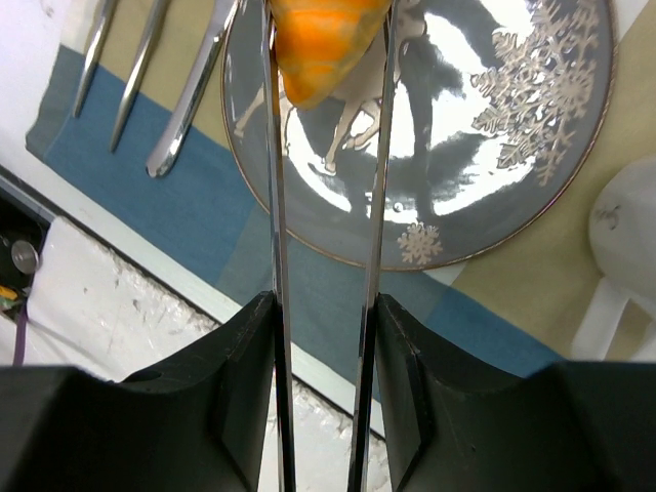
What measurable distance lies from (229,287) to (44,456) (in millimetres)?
266

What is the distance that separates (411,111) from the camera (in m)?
0.235

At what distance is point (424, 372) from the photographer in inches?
2.99

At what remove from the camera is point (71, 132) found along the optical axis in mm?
318

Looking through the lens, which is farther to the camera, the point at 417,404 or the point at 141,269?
the point at 141,269

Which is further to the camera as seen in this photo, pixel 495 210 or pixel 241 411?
pixel 495 210

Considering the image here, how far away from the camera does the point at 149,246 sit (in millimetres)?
316

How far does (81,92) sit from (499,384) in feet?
1.149

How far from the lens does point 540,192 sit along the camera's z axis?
0.702ft

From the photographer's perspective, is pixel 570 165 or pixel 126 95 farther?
pixel 126 95

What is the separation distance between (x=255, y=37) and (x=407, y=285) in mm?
180

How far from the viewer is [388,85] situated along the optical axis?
23.1 centimetres

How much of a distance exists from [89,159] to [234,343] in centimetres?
29.1

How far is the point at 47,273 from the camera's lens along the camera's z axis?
354 millimetres

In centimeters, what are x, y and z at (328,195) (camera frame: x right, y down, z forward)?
(0.3, -3.1, 25.5)

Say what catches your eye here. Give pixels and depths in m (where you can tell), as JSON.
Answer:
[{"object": "grey reindeer plate", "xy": [492, 154], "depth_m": 0.224}, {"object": "orange croissant-shaped bread", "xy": [326, 41]}, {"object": "white mug", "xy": [625, 246], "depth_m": 0.159}]

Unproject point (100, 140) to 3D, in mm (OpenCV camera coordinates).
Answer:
(-174, -80, 311)

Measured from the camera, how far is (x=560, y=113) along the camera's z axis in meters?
0.207
